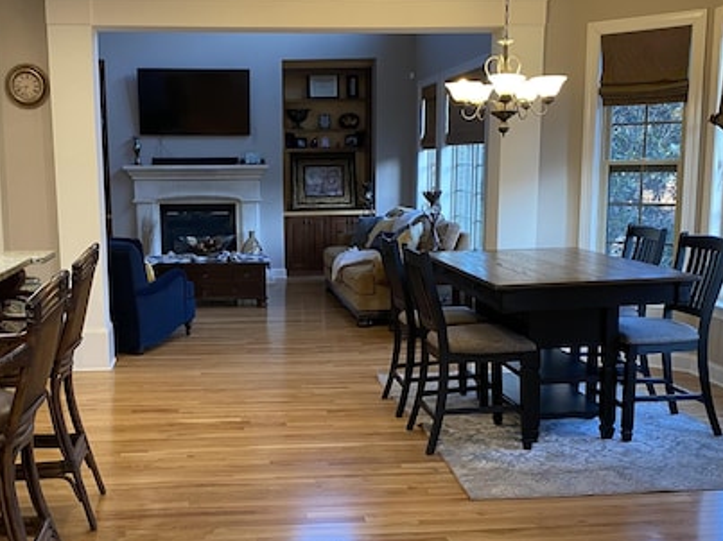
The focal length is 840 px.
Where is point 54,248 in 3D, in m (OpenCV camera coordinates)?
(-2.11, -0.16, 5.60)

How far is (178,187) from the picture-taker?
990 cm

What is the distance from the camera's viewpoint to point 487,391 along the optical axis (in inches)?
185

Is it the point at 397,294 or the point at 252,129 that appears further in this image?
the point at 252,129

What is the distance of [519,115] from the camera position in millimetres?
5826

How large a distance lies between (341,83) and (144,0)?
17.1 feet

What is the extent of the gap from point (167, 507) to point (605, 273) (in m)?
2.33

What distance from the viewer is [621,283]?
13.1 feet

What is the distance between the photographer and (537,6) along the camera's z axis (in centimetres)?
581

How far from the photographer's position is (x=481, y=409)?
13.8 ft

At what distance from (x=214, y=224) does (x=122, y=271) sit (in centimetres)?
412

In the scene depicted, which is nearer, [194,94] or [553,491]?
[553,491]

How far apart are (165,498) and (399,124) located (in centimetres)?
758

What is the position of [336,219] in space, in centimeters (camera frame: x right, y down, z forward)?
(-32, -63, 1043)

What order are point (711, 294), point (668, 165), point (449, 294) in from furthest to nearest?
point (449, 294), point (668, 165), point (711, 294)

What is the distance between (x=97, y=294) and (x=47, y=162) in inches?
37.5

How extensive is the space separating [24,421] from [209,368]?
341 centimetres

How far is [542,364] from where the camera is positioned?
4.64 metres

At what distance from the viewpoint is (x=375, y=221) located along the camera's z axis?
8.88 metres

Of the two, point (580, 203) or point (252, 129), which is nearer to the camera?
point (580, 203)

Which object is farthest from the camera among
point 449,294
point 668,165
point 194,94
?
point 194,94

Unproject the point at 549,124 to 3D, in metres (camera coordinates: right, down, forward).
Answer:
(1.29, -1.01, 5.99)

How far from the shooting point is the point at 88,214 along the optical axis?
17.9 ft
